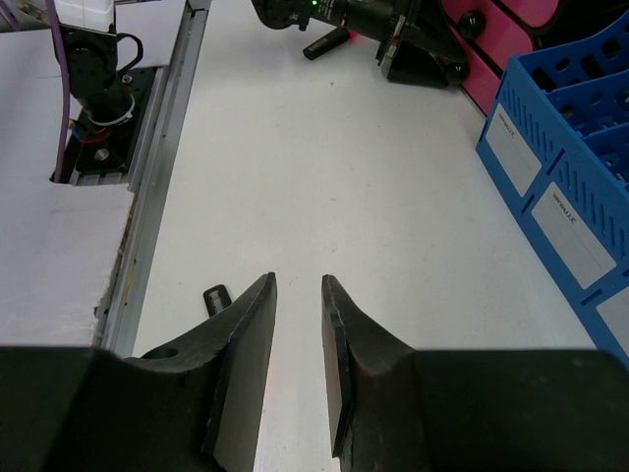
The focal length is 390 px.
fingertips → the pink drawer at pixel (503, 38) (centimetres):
40.2
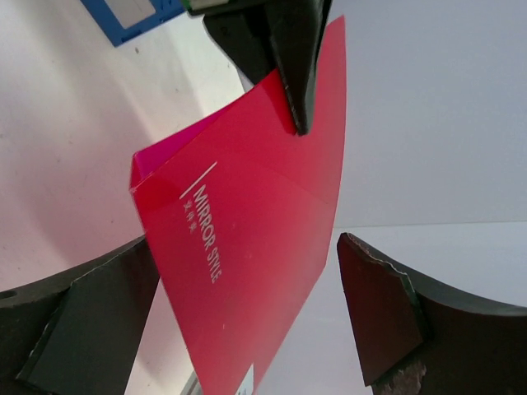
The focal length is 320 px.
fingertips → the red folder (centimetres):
2.2
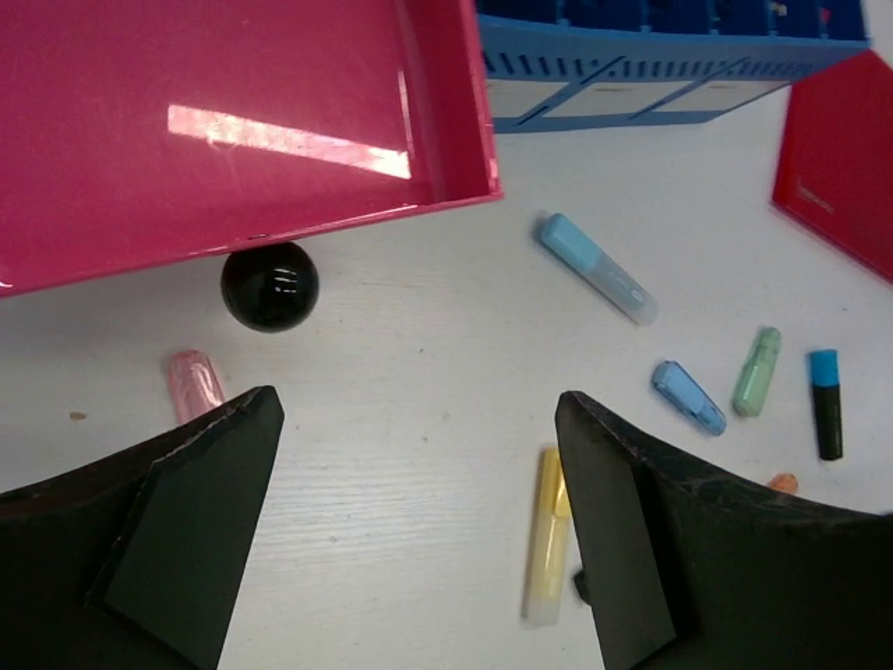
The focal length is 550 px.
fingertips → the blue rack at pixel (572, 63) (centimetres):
21.7
